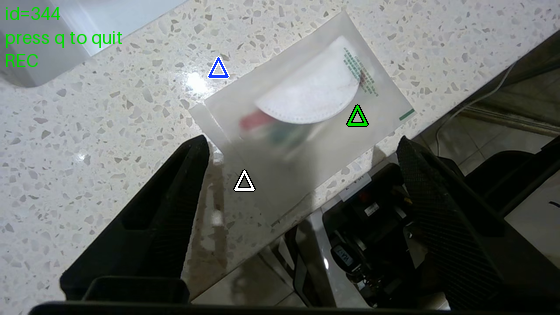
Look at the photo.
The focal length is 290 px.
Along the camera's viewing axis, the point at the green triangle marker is 6 inches out.
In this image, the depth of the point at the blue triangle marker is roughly 6 inches.
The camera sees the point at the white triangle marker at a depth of 6 inches.
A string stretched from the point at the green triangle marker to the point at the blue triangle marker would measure 3 inches.
